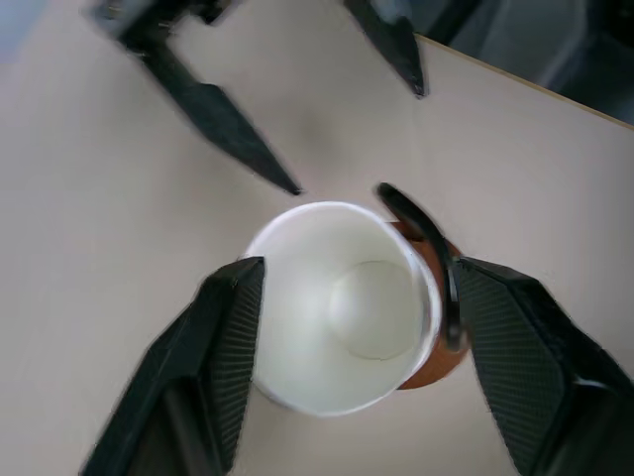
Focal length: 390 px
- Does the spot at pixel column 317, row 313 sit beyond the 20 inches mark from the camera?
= no
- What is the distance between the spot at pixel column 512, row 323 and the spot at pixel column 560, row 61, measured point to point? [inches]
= 17.0
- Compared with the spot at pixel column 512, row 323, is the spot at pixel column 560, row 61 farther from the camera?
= yes
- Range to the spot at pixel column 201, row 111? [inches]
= 5.5
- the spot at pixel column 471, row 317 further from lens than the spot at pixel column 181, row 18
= no
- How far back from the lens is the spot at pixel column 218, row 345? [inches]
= 2.6
